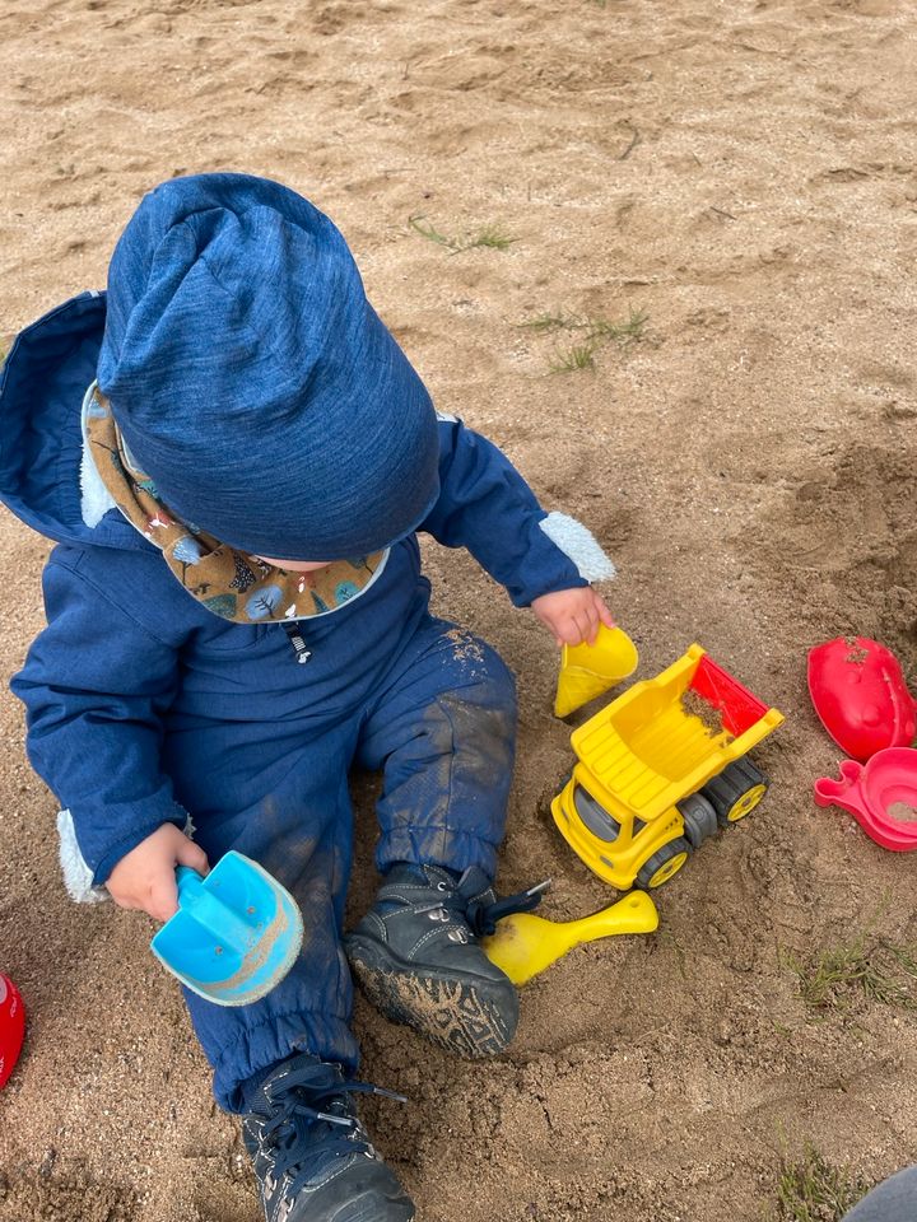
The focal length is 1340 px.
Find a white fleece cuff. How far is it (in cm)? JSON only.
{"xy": [79, 864], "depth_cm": 87.8}
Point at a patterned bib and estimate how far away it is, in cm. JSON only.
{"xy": [214, 558], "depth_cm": 83.6}
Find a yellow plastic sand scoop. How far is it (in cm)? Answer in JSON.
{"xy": [562, 936], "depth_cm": 92.3}
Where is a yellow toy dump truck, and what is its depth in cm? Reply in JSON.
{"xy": [664, 773], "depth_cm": 94.2}
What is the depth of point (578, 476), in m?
1.211
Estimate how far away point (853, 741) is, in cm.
99.5
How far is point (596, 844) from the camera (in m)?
0.929
